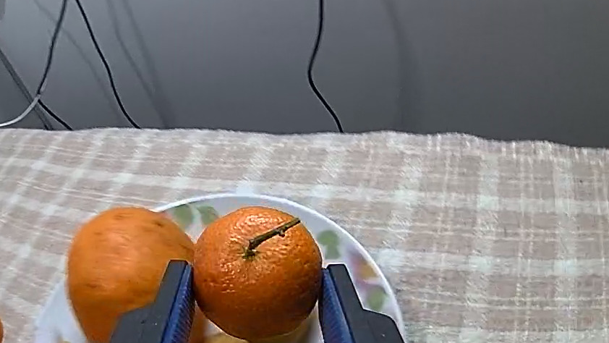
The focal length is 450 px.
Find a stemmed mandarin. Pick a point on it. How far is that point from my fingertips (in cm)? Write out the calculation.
Where the fingertips would meet: at (256, 286), depth: about 12.9 cm
Stemmed mandarin: at (258, 268), depth: about 10.8 cm
Forward = object depth - fingertip depth = 10.8 - 12.9 = -2.1 cm
Right of the fingertips: about 0.0 cm
Down from the fingertips: about -1.0 cm
Total distance = sqrt(forward^2 + right^2 + down^2) = sqrt((-2.1)^2 + 0.0^2 + (-1.0)^2) = 2.3 cm
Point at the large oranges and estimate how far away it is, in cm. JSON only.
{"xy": [122, 266], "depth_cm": 15.6}
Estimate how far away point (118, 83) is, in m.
0.54
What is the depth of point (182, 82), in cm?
50.5
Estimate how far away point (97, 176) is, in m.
0.32
